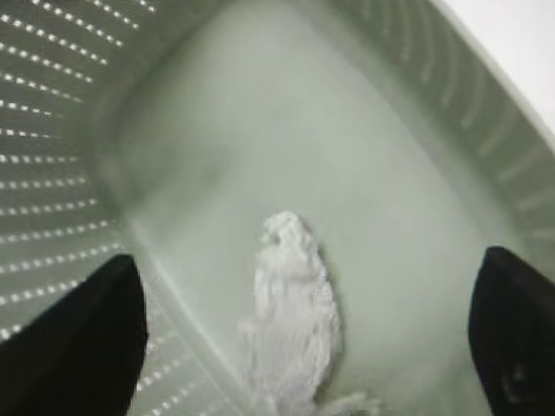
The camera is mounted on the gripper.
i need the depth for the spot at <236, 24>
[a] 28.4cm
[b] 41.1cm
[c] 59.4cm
[a]

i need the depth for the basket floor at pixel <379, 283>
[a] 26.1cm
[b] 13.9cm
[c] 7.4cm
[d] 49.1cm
[a]

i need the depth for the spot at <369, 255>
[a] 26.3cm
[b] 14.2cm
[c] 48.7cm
[a]

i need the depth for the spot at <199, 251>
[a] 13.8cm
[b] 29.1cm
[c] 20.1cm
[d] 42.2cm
[b]

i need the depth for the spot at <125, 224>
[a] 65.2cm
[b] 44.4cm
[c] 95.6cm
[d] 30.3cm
[d]

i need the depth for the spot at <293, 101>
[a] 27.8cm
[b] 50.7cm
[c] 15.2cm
[a]

